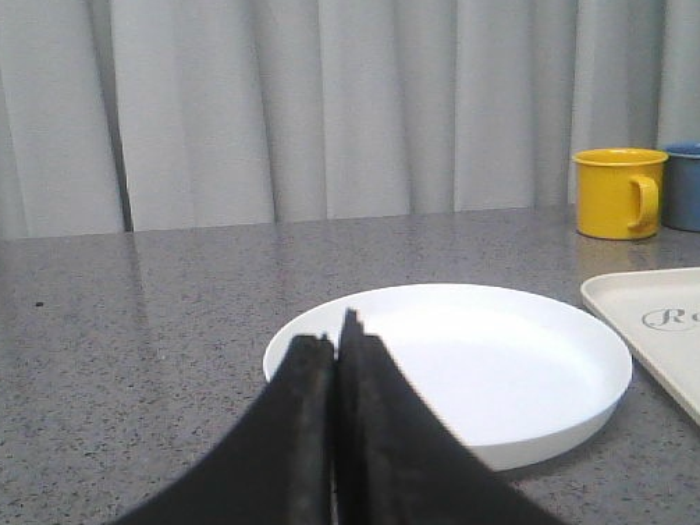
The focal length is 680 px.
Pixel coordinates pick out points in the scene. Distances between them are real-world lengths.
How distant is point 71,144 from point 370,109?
0.306 metres

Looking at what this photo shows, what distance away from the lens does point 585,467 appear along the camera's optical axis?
0.960 ft

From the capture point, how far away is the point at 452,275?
539 millimetres

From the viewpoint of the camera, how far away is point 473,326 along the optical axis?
16.94 inches

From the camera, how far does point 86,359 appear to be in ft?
1.398

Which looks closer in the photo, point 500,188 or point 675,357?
point 675,357

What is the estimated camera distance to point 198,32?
0.657m

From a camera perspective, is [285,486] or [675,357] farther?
[675,357]

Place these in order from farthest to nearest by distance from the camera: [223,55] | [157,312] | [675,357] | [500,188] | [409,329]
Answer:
[500,188] > [223,55] > [157,312] > [409,329] > [675,357]

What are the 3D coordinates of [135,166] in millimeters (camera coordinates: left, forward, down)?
(222, 700, -99)

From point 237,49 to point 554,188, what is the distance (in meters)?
0.365

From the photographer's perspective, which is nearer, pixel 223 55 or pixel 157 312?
pixel 157 312

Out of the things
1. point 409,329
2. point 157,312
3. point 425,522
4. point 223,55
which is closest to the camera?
point 425,522

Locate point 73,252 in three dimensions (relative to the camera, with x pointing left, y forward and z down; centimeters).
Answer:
(27.0, 66.3, -1.0)

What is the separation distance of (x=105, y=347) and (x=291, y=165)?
332 mm

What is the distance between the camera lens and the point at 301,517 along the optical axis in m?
0.067

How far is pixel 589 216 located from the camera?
0.614 meters

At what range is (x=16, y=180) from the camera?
709 mm

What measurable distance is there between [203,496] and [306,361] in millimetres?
41

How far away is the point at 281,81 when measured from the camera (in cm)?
68.9

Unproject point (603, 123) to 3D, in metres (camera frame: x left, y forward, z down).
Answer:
(-0.260, 0.701, -0.143)

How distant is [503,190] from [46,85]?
0.476 metres

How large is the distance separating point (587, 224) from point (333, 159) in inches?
10.16
